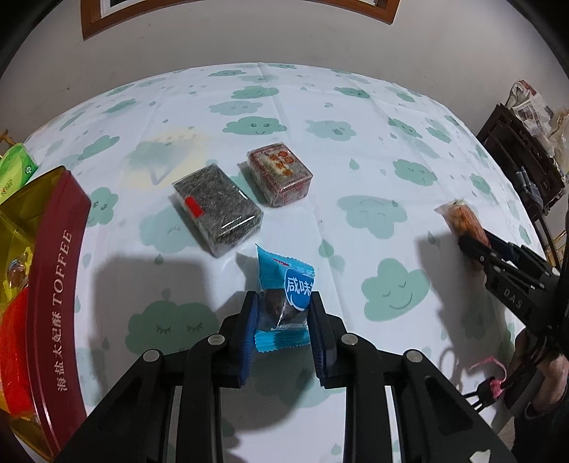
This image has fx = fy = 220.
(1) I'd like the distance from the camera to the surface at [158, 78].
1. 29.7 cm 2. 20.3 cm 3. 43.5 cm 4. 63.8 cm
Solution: 1.
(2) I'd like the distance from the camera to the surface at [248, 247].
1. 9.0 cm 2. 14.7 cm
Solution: 2.
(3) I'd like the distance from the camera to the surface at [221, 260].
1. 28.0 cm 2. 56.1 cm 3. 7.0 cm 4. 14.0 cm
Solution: 4.
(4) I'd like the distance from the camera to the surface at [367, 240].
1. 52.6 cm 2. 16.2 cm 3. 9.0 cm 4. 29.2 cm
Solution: 2.
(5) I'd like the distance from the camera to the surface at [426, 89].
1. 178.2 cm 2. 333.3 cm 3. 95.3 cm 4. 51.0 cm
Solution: 3.
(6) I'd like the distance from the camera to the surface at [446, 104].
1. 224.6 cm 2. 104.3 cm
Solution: 2.
